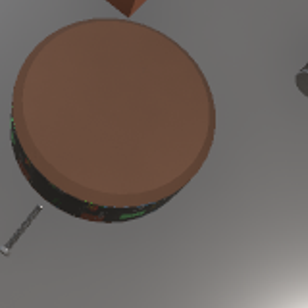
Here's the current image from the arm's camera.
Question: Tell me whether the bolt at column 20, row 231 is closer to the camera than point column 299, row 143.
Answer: Yes.

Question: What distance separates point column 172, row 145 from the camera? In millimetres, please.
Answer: Approx. 249 millimetres.

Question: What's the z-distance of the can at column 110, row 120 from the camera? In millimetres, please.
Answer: Approx. 246 millimetres.

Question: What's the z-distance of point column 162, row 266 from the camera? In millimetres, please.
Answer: Approx. 268 millimetres.

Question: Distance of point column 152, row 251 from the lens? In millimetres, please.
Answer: Approx. 269 millimetres.

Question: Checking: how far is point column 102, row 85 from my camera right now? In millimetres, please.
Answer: Approx. 251 millimetres.

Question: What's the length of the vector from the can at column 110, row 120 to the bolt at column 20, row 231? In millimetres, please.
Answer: Approx. 61 millimetres.

